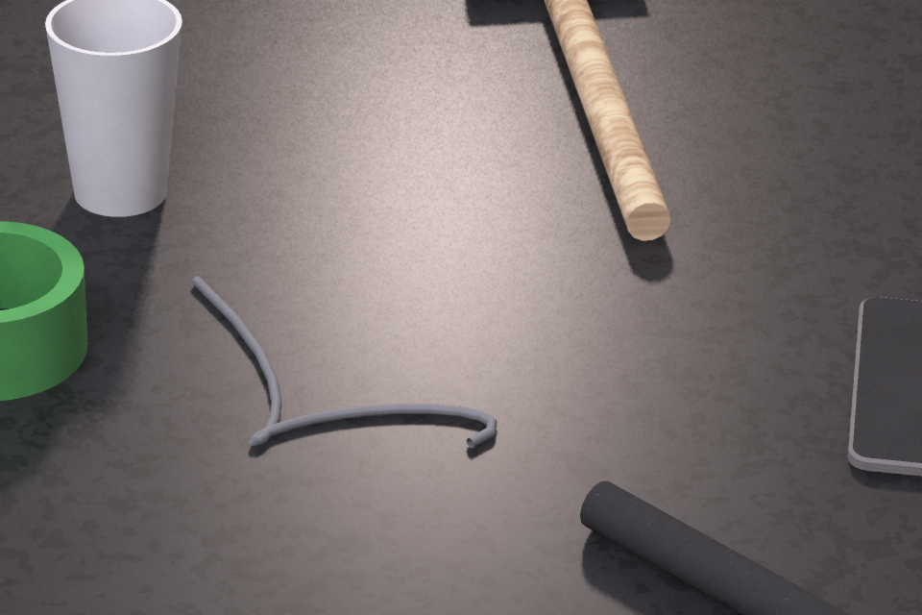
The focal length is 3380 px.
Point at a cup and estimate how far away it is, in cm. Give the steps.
Location: (116, 99)
Endpoints: (60, 108), (173, 108)
Size in pixels = 173 - 60 = 113 px
Actual size ≈ 6.2 cm
Depth = focal length × actual size / size in pixels = 3380 × 6.2 / 113 = 185.5 cm
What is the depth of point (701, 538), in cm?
161.1
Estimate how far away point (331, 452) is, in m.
1.706
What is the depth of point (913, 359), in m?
1.772
